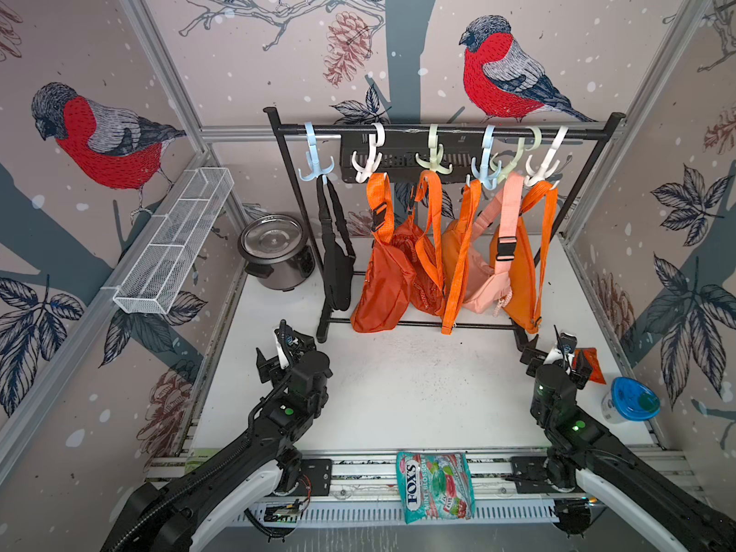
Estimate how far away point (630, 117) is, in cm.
90.9
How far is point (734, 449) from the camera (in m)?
0.65
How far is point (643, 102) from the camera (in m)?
0.87
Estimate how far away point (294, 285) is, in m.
1.07
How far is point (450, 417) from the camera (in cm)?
83.5
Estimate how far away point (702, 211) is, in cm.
69.0
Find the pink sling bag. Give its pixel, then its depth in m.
(489, 291), 0.859 m
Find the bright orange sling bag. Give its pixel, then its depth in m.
(524, 300), 0.899 m
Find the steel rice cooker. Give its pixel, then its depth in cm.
(278, 242), 102.2 cm
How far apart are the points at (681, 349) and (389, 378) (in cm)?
69.0
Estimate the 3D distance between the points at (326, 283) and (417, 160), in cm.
36.9
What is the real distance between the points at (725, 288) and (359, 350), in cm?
81.5
